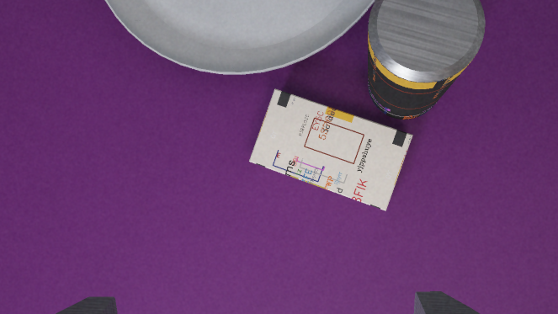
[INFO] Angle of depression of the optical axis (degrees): 79
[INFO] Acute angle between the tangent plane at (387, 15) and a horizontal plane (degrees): 0
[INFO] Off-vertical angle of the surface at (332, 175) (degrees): 90
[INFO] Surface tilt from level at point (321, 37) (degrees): 24
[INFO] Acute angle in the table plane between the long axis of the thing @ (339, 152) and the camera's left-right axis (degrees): 20
